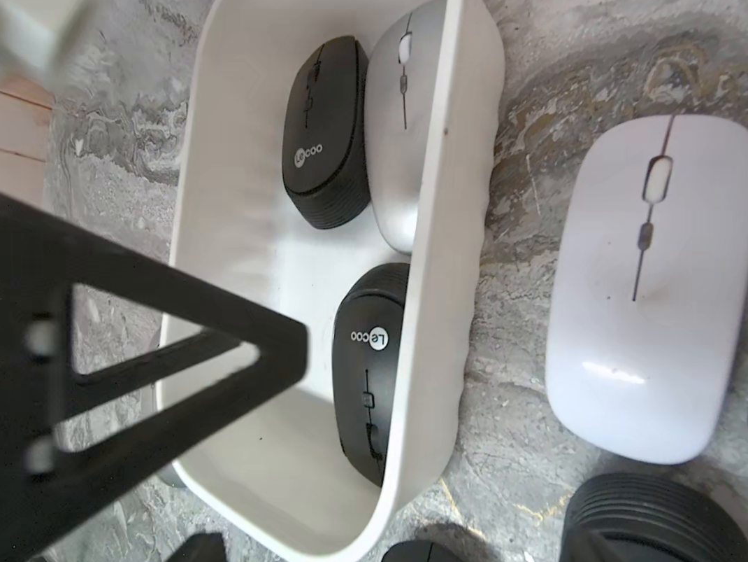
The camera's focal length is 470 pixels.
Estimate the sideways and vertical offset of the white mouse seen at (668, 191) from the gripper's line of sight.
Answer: right 8.7 cm, then up 4.6 cm
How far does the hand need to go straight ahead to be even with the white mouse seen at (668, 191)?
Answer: 8.8 cm
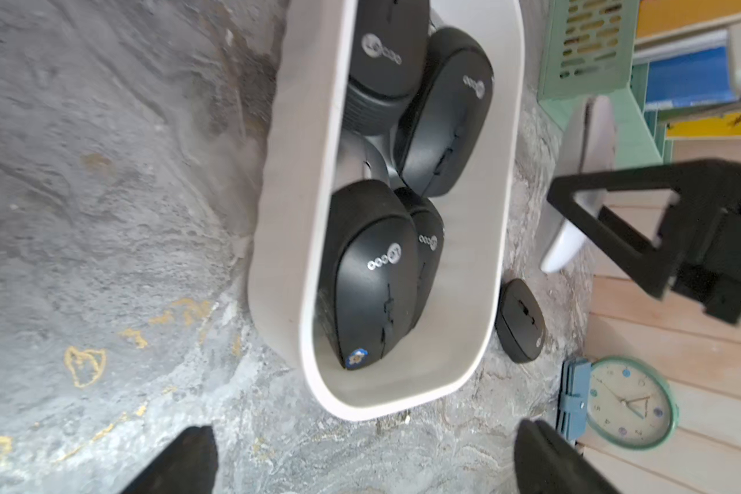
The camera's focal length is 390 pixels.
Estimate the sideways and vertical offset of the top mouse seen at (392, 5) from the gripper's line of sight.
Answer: right 1.3 cm, then up 8.9 cm
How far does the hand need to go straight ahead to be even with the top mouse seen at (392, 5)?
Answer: 13.8 cm
